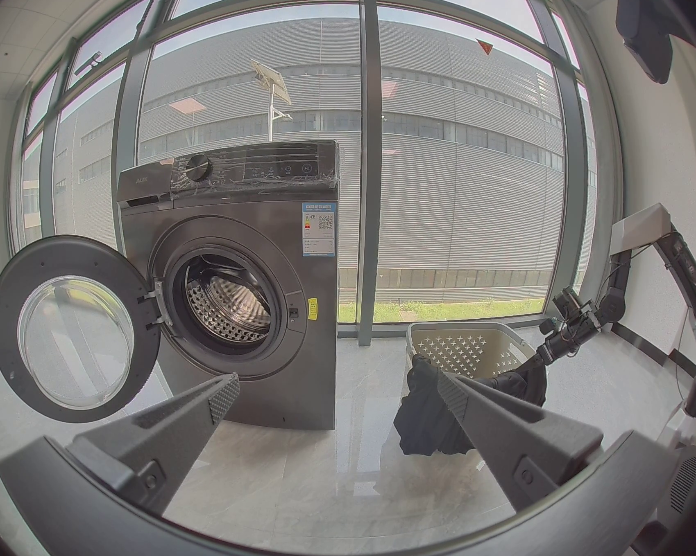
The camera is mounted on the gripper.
Question: Could you estimate how far the machine seen at 302,381 is from the camera?
Answer: Looks like 53.8cm.

Question: Camera-to-spot at 210,295 range?
Answer: Estimated at 52.4cm.

Question: Would you say the spot at 361,136 or the spot at 303,324 is farther from the camera?
Answer: I think the spot at 361,136.

Question: Find the depth of the spot at 513,238.
Answer: Somewhere near 110.8cm.

Question: Please report the distance between the lens and the spot at 237,127.
Answer: 87.1cm, roughly.

